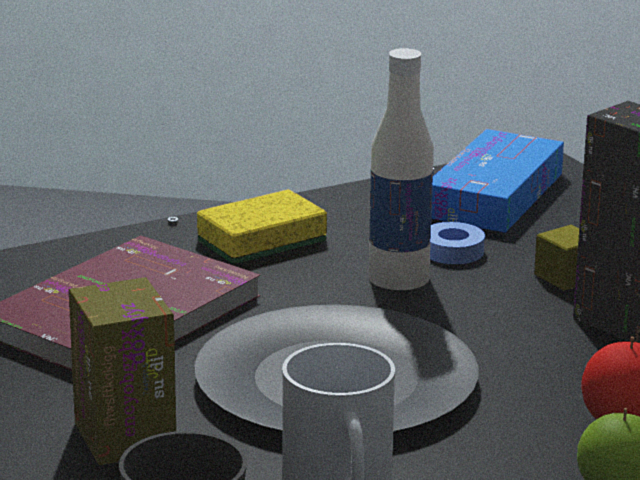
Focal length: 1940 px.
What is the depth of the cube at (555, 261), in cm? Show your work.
Physical size: about 5.7 cm
Edge pixels: (554, 285), (558, 228)
Size in pixels = sqrt((558 - 554)^2 + (285 - 228)^2) = 57 px
Distance = focal length * physical size / size in pixels = 1940 * 5.7 / 57 = 194.0 cm
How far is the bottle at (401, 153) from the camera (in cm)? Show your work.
Physical size: about 23.5 cm
Edge pixels: (398, 289), (405, 49)
Size in pixels = sqrt((405 - 398)^2 + (289 - 49)^2) = 240 px
Distance = focal length * physical size / size in pixels = 1940 * 23.5 / 240 = 190.0 cm
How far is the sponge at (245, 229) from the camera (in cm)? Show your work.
Physical size: about 13.3 cm
Edge pixels: (199, 241), (325, 211)
Size in pixels = sqrt((325 - 199)^2 + (241 - 211)^2) = 130 px
Distance = focal length * physical size / size in pixels = 1940 * 13.3 / 130 = 198.5 cm
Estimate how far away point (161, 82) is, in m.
4.375
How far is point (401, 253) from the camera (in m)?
1.871
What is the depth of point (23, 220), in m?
4.352
